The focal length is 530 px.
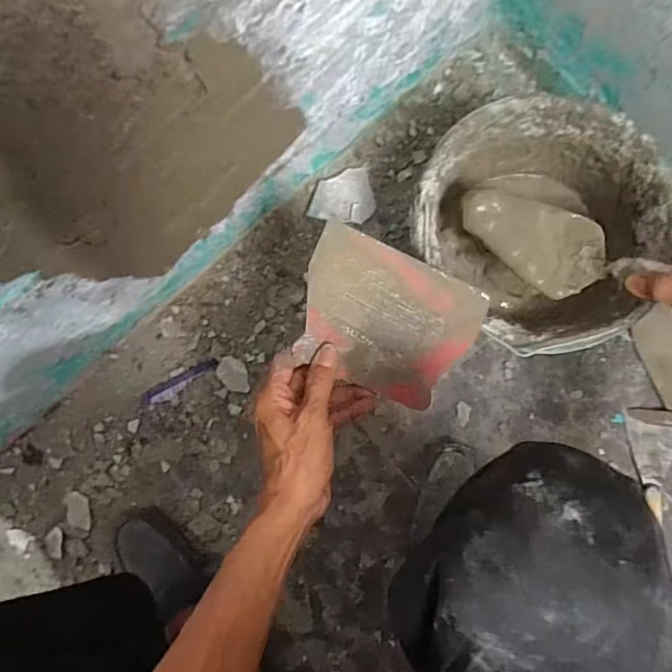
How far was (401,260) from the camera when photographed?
0.501m

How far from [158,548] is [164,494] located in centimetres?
7.7

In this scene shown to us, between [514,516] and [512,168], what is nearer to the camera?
[514,516]

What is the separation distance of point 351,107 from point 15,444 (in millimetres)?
654

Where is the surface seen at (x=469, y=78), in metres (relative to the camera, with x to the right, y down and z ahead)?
(0.194, -0.373, 0.779)

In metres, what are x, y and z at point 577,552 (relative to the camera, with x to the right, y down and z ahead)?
(0.108, 0.097, 0.232)

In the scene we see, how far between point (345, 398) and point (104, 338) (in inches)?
15.58

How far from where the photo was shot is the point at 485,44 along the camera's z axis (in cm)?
77.9

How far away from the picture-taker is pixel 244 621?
37.8 centimetres

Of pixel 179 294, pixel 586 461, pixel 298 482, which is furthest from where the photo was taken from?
pixel 179 294

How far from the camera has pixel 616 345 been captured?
70.7 cm

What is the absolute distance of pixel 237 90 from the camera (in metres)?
0.506

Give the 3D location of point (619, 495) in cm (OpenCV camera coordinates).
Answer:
(13.8, 7.8, 25.5)

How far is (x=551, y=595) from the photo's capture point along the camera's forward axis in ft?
0.748

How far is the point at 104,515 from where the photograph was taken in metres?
0.740

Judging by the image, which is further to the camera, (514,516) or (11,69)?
(11,69)

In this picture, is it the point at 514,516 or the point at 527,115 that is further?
the point at 527,115

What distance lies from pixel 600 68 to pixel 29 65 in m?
0.617

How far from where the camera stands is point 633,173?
0.577 metres

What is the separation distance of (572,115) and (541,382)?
330 mm

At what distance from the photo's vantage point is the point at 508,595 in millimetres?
239

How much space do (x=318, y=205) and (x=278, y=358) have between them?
34.6cm

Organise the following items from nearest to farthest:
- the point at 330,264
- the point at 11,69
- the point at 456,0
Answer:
1. the point at 11,69
2. the point at 330,264
3. the point at 456,0
